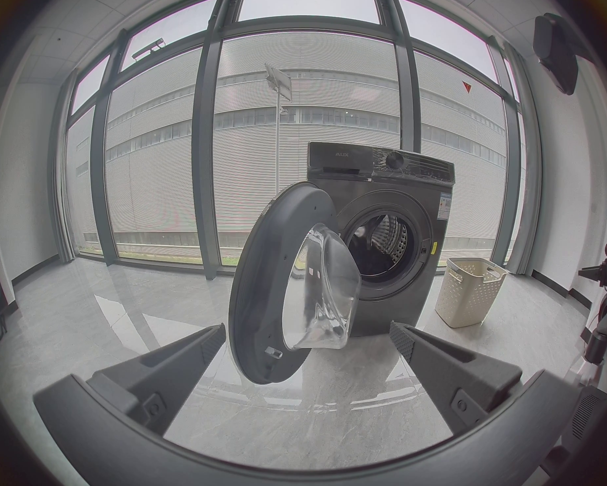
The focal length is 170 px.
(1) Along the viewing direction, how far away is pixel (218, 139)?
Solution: The camera is 104.9cm from pixel (218, 139).
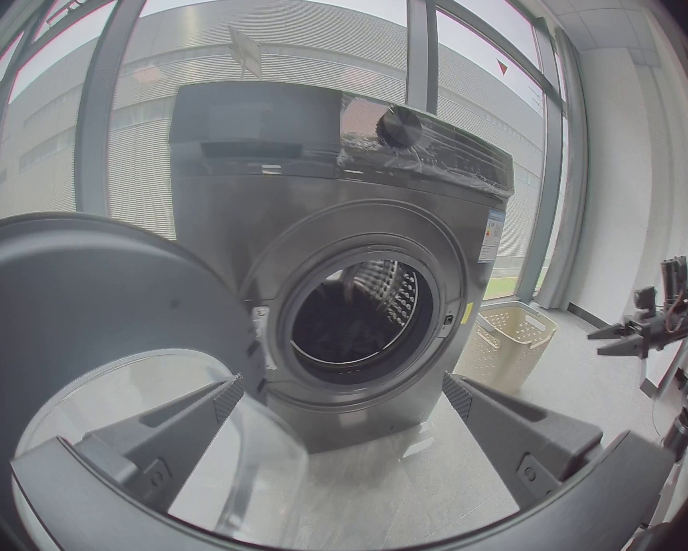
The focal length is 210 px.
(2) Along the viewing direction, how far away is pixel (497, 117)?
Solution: The camera is 91.7cm from pixel (497, 117).
